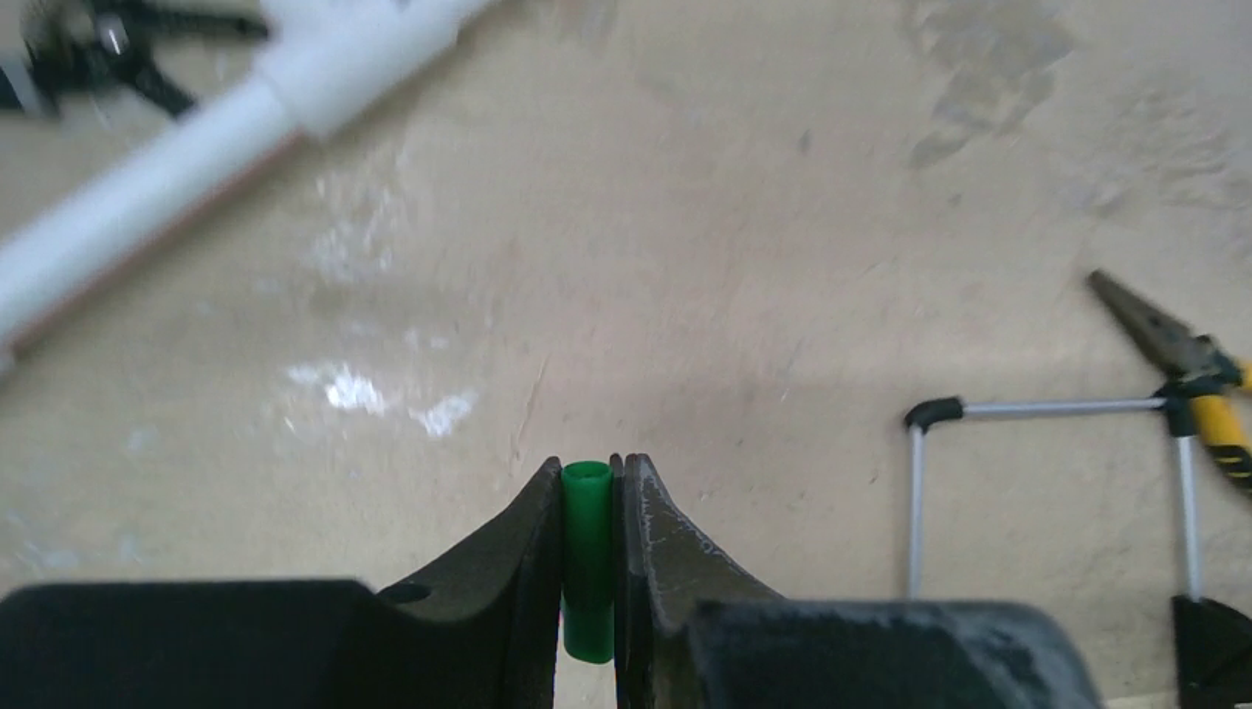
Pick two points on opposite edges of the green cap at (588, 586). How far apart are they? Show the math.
Physical size ≈ 4.1 cm
Edge pixels: (588, 461), (588, 662)
Apparent size = 662 - 461 = 201 px
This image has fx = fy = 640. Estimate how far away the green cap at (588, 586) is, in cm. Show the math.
Depth = focal length * physical size / apparent size = 640 * 4.1 / 201 = 13.1 cm
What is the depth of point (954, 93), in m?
0.30
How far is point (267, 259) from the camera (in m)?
0.24
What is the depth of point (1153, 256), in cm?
31.3
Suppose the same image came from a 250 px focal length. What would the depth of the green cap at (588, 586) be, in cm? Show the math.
Depth = focal length * physical size / apparent size = 250 * 4.1 / 201 = 5.1 cm
